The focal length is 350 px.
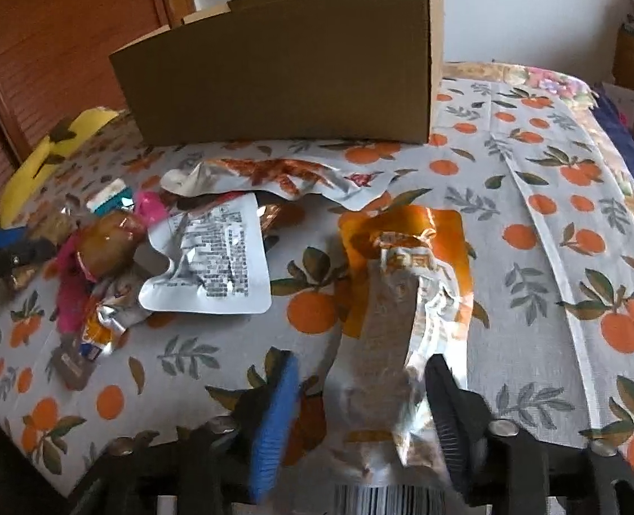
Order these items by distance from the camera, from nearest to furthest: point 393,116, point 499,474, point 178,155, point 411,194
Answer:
1. point 499,474
2. point 411,194
3. point 393,116
4. point 178,155

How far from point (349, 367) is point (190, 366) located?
0.08 metres

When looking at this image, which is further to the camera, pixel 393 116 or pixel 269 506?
pixel 393 116

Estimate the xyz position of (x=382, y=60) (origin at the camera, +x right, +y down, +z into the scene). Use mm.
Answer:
(41, -136, 208)

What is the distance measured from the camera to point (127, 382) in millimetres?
157

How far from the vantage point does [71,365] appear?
6.32 inches

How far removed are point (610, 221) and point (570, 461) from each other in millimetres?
190

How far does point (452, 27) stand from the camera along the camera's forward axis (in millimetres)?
1491

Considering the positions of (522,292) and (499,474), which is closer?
(499,474)

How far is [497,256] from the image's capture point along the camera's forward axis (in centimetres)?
16.8

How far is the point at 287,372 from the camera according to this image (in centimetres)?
10.3

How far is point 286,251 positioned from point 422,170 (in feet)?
0.36

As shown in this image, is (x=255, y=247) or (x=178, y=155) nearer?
(x=255, y=247)

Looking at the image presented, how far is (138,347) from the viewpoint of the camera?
170 mm

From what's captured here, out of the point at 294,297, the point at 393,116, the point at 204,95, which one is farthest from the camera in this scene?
the point at 204,95

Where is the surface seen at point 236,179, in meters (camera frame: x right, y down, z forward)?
(-0.057, -0.054, 0.235)

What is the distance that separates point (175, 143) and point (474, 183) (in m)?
0.29

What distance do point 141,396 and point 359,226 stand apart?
0.15 metres

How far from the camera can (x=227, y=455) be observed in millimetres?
69

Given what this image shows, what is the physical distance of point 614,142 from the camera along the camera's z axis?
0.64 meters

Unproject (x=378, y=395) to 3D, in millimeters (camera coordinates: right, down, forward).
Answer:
(22, 50, 119)

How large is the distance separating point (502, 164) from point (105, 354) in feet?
0.93

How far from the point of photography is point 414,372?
11.8cm
